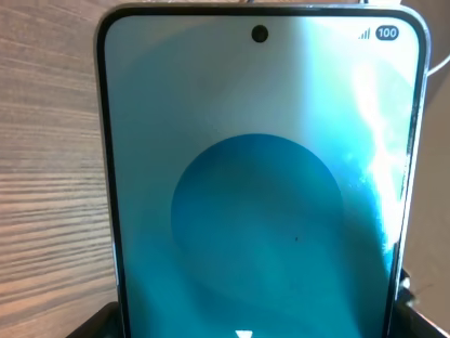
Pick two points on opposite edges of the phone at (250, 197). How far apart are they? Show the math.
Real span ~ 7.1 cm
Edges: (108, 197), (409, 197)
Span in pixels = 409 - 108 = 301 px
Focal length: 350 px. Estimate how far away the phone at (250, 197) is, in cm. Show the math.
Depth = focal length * real span / span in pixels = 350 * 7.1 / 301 = 8.3 cm
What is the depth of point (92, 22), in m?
0.201
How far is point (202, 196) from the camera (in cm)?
8.3
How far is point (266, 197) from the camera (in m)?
0.084
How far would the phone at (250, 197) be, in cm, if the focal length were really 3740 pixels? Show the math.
Depth = focal length * real span / span in pixels = 3740 * 7.1 / 301 = 88.2 cm
